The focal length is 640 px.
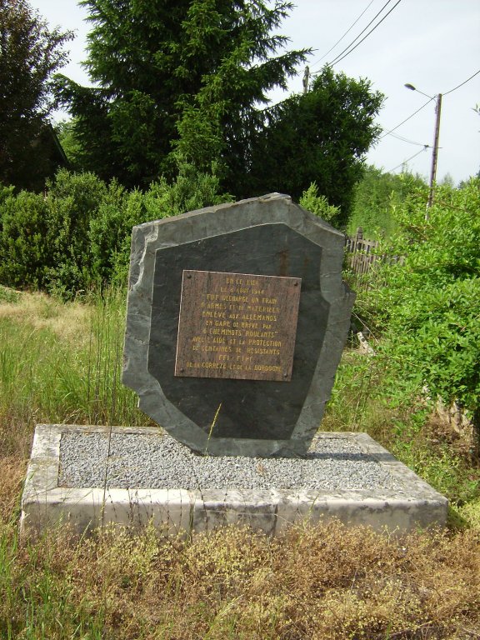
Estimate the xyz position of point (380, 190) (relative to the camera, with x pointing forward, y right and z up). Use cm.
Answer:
(3178, 698, 644)

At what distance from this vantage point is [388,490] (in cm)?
375

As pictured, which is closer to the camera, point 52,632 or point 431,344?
point 52,632

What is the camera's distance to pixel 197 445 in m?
4.07

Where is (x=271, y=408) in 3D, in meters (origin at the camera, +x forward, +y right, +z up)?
(4.14, 0.20, -0.57)

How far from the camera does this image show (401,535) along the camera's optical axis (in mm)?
3578

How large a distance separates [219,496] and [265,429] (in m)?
0.79

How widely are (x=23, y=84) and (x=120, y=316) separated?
9.18 m

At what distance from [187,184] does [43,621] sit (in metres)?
8.21

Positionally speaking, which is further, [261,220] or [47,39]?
[47,39]

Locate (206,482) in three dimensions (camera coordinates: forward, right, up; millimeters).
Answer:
(3662, -193, -928)

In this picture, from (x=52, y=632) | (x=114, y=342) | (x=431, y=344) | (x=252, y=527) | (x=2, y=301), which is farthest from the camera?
(x=2, y=301)

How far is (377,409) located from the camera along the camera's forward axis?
5.30 meters

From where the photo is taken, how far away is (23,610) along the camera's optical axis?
2582 millimetres

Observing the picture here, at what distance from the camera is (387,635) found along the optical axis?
8.34ft

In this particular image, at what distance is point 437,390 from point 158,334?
1846 mm

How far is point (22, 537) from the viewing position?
3072 millimetres

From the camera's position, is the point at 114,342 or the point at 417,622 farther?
the point at 114,342

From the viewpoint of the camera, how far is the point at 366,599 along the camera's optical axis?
2.98 metres

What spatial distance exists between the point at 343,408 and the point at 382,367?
602 millimetres

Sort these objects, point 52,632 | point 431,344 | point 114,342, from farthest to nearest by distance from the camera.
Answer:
point 114,342 → point 431,344 → point 52,632

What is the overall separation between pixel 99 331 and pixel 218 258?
6.66 ft

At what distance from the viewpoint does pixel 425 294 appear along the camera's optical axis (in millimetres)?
4473
